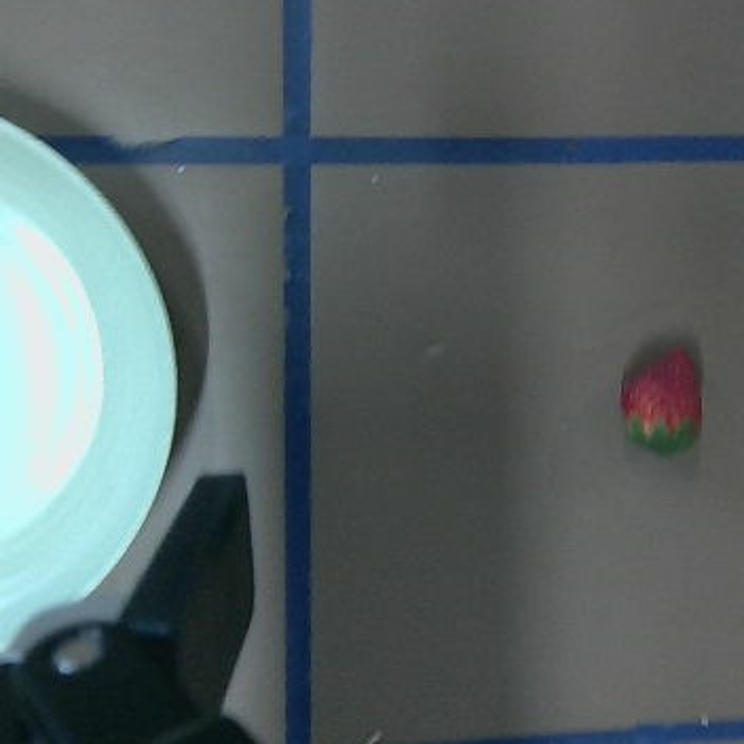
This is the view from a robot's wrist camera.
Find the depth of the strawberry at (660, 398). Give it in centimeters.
approximately 36 cm
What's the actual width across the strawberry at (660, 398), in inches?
approximately 1 in
